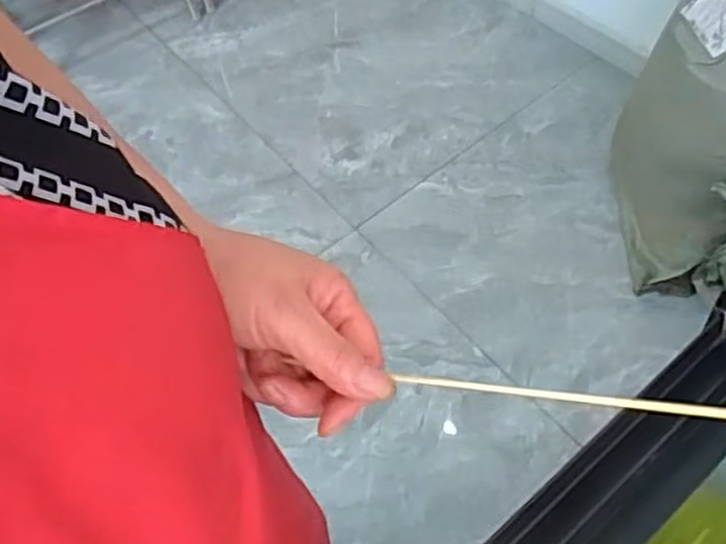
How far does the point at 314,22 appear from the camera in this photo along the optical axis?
1.968 m

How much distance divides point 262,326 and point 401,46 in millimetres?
1635

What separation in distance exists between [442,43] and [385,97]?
209 millimetres

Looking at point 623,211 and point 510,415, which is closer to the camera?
point 510,415

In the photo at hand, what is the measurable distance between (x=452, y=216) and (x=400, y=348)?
12.99 inches

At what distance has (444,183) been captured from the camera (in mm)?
1567

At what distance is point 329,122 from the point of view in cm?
176.6

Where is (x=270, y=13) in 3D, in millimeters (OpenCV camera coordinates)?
(-254, -713, 2002)

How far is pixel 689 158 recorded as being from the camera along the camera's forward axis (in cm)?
119.5

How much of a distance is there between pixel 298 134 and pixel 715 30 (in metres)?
0.953

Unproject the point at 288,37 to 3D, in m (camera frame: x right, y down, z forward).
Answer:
(-0.199, -0.631, 1.959)

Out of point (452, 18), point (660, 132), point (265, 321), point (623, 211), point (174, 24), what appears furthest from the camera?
point (174, 24)

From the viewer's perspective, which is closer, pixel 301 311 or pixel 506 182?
pixel 301 311

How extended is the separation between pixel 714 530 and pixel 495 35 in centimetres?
149.7

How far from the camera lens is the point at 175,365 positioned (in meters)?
0.234

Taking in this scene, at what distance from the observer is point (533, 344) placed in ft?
4.340

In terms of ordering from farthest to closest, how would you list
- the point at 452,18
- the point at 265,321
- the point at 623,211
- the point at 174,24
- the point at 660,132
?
1. the point at 174,24
2. the point at 452,18
3. the point at 623,211
4. the point at 660,132
5. the point at 265,321

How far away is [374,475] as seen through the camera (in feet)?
4.159

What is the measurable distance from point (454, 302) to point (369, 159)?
393 mm

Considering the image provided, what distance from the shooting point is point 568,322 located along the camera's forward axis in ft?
4.405

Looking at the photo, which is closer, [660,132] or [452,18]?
[660,132]

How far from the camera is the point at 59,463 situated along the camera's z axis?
7.48 inches

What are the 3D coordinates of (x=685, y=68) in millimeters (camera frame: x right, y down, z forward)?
(506, -320, 1128)
